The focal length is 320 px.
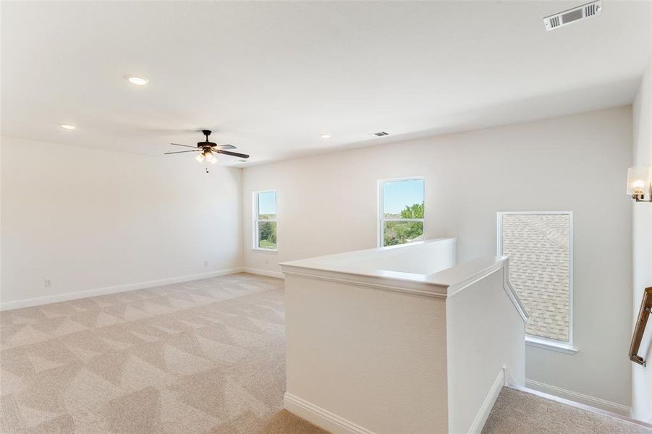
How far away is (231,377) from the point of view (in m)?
2.89

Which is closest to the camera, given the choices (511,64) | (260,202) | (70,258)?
(511,64)

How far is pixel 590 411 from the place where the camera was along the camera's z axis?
2209 mm

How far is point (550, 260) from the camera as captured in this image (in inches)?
165

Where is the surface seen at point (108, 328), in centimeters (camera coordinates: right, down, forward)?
(-283, 145, 416)

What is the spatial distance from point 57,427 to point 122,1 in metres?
2.82

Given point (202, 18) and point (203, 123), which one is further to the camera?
point (203, 123)

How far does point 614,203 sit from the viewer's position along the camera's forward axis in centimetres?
375

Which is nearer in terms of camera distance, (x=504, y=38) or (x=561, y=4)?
(x=561, y=4)

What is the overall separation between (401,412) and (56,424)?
7.86ft

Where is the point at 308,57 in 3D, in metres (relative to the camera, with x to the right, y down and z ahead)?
(-0.14, -1.26, 2.53)

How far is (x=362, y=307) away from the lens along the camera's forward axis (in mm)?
1969

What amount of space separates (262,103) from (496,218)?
3.51 meters

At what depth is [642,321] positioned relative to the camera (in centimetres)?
231

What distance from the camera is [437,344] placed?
1.65 metres

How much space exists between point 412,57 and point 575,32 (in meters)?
1.09

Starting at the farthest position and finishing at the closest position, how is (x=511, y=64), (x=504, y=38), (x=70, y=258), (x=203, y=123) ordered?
(x=70, y=258)
(x=203, y=123)
(x=511, y=64)
(x=504, y=38)

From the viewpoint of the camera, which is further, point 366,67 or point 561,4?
point 366,67

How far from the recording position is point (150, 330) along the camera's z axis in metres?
4.11

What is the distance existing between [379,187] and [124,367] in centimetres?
443

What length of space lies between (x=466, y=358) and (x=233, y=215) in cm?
710

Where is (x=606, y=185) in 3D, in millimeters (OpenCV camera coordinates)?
(3307, -372, 3787)

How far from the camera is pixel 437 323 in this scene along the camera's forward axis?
5.41 feet
